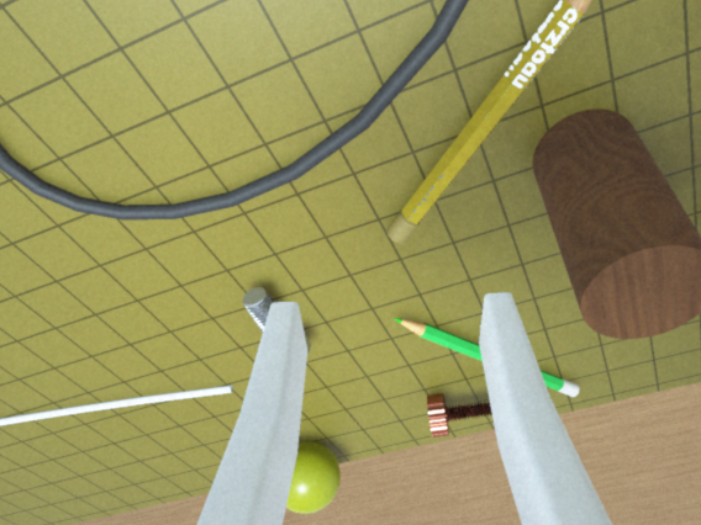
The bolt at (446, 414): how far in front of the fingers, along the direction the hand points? ~115 millimeters
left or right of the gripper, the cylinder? Right
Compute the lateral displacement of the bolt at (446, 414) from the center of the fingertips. Right: 34 millimeters
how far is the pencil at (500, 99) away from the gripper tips ~123 millimeters
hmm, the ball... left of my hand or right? Left
